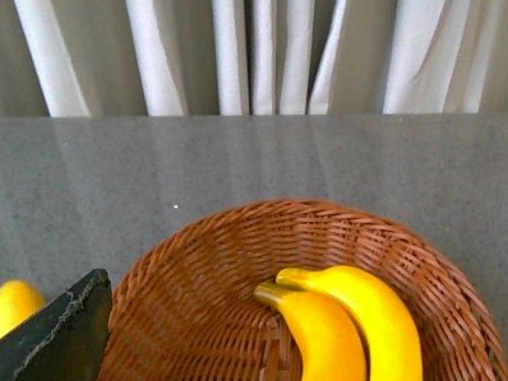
Operator: Where do I need to move, side to side and up and down, to be pointing at the wicker basket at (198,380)? (in millimetres) Roughly is fine. Use a full sentence.
Robot: The in-plane displacement between the gripper axis and the wicker basket amounts to 61 mm left and 213 mm down.
Operator: Report the distance the wicker basket lies ahead of the fingertips along the gripper's heading. (in millimetres) Roughly is fine. Use a full sentence.
Robot: Projected onto the approach axis, the distance from the fingertips to the wicker basket comes to 142 mm.
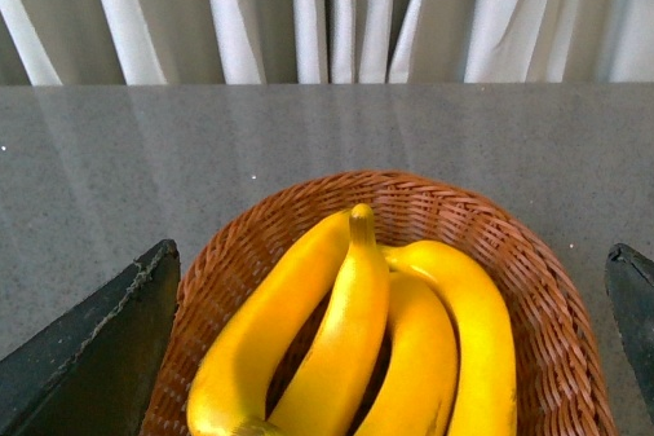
Operator: Where do I need to move, side to side and up and down, to be pointing at the wicker basket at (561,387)? (in millimetres) Roughly is fine. Use a full sentence.
Robot: The in-plane displacement between the gripper axis and the wicker basket amounts to 101 mm right and 173 mm down.
Operator: Report the distance the wicker basket lies ahead of the fingertips along the gripper's heading. (in millimetres) Roughly is fine. Use a full sentence.
Robot: Projected onto the approach axis, the distance from the fingertips to the wicker basket comes to 90 mm.
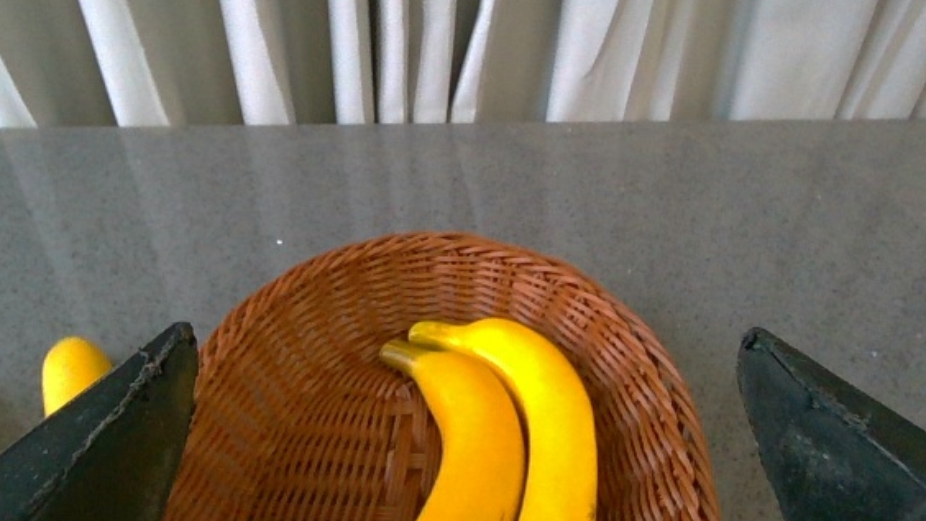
Operator: Where do I need to move, side to side and up and down, to be pointing at the wicker basket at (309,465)? (in millimetres) Roughly is fine. Use a full sentence.
Robot: The in-plane displacement between the gripper axis and the wicker basket amounts to 61 mm left and 213 mm down.
Operator: Report the distance the wicker basket lies ahead of the fingertips along the gripper's heading. (in millimetres) Roughly is fine. Use a full sentence.
Robot: Projected onto the approach axis, the distance from the fingertips to the wicker basket comes to 142 mm.
